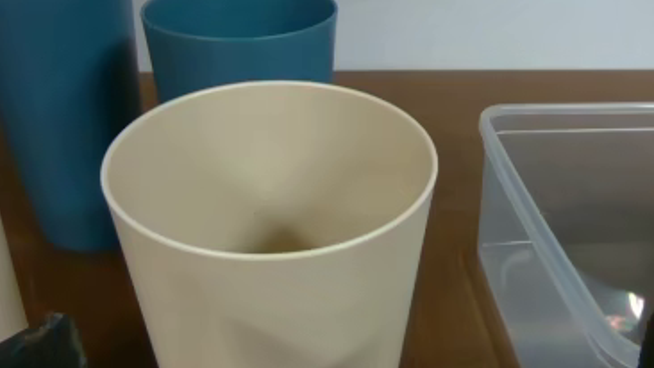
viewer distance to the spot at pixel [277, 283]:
0.14 meters.
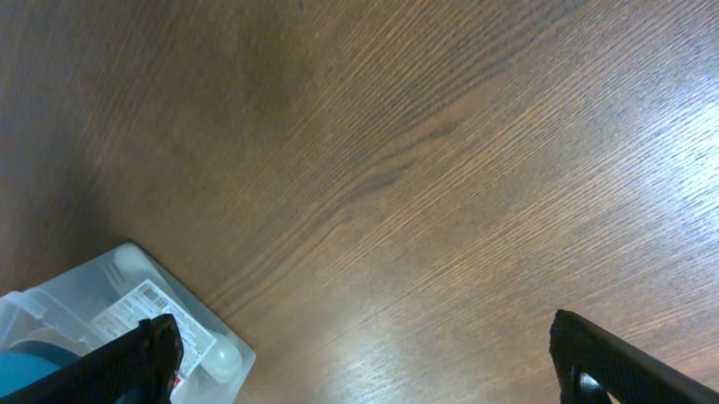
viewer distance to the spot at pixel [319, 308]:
0.31 meters.
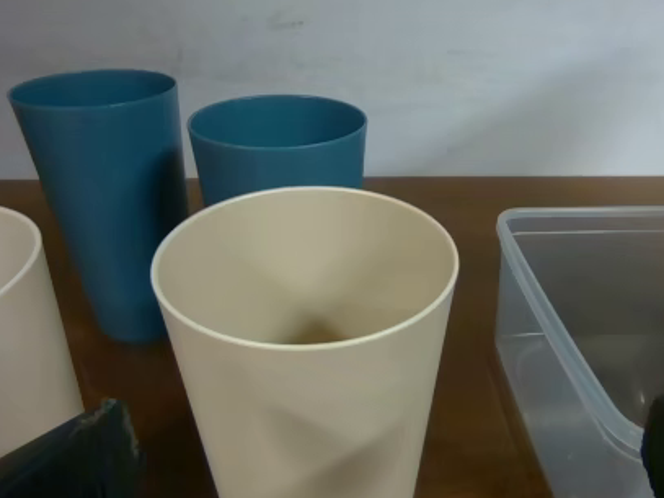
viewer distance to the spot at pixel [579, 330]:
0.37 meters.
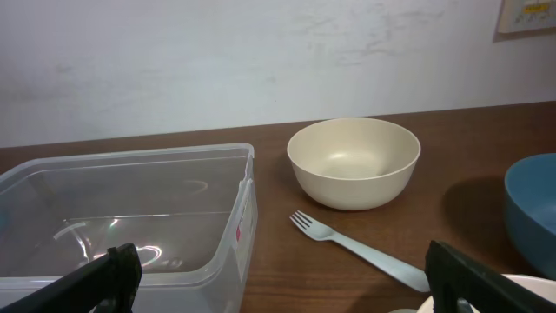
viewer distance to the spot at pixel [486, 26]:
0.54 meters.
